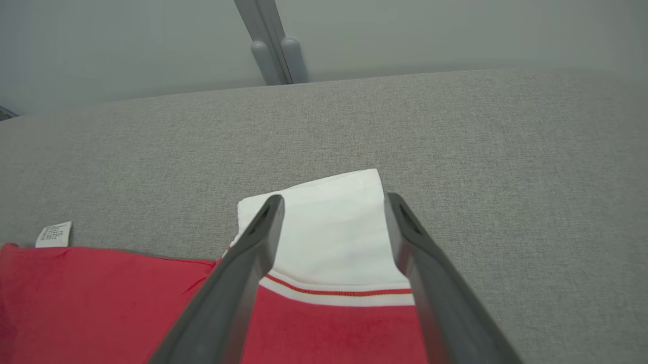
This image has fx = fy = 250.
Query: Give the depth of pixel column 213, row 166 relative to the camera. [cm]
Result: 26.1
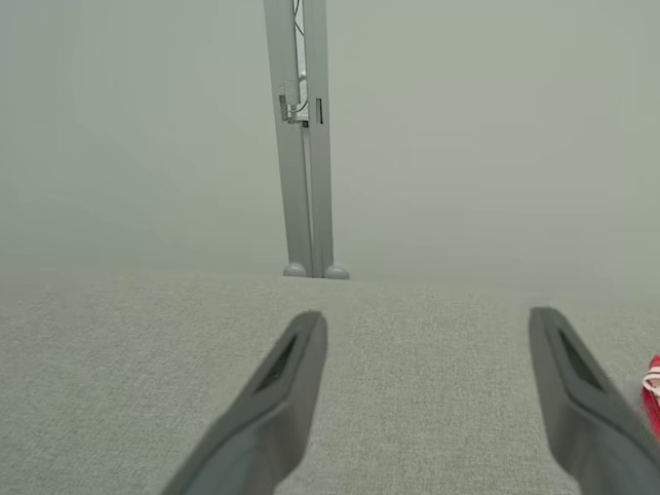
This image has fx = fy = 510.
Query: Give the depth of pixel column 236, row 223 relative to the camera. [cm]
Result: 85.1
